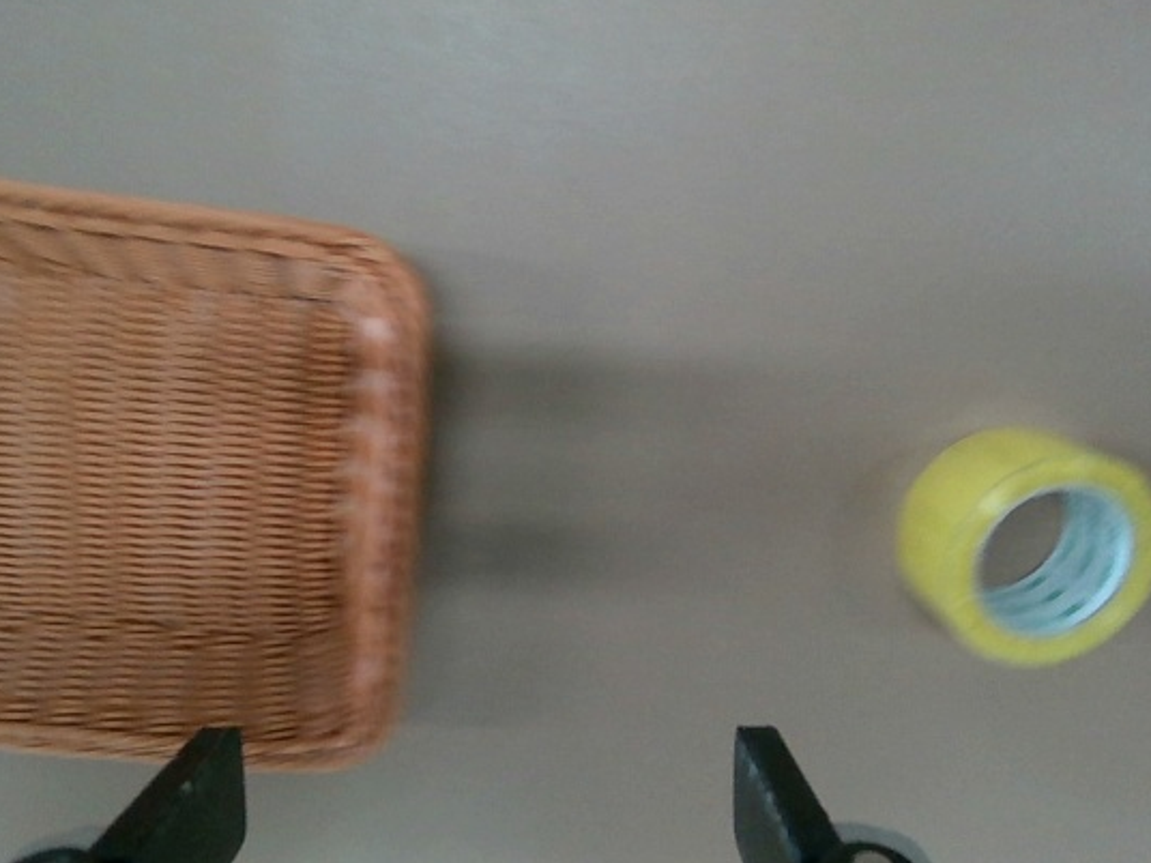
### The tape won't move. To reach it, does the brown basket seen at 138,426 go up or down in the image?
Down

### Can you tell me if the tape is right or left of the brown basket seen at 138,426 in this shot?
Right

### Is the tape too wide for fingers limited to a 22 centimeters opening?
No

